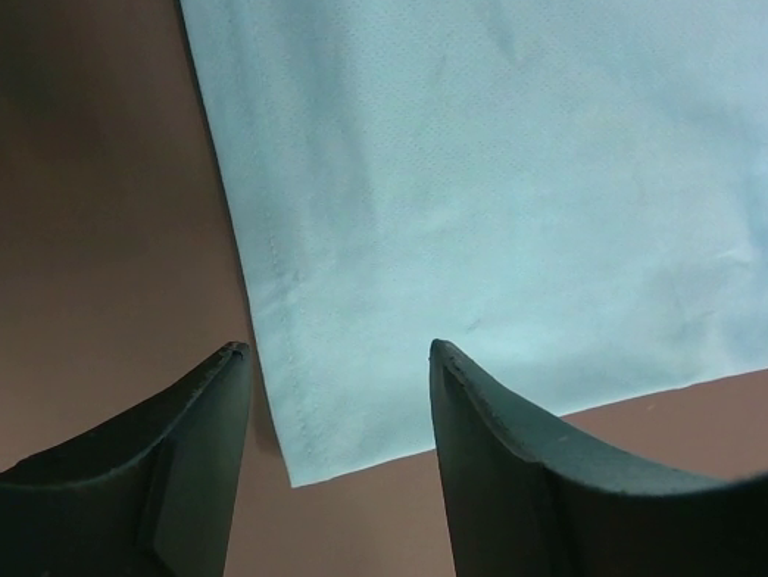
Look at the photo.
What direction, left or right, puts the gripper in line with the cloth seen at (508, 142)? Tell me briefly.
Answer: To line up with the cloth seen at (508, 142), the gripper must shift right.
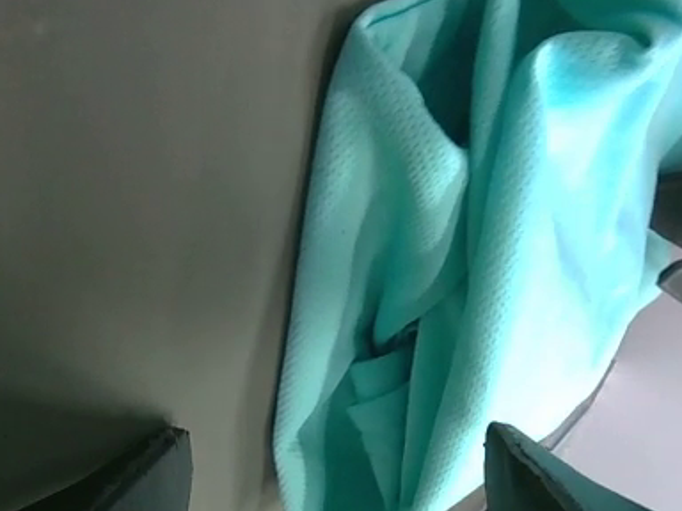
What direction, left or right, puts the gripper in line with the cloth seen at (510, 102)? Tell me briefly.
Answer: To line up with the cloth seen at (510, 102), the gripper must shift right.
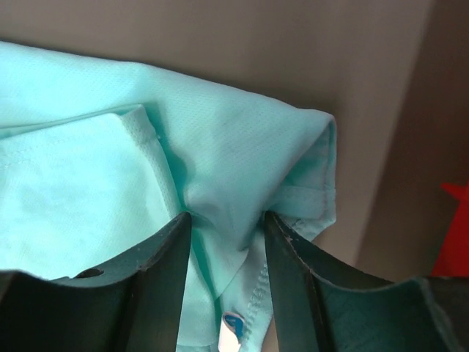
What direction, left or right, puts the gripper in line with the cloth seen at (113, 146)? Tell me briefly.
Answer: To line up with the cloth seen at (113, 146), the gripper must shift left.
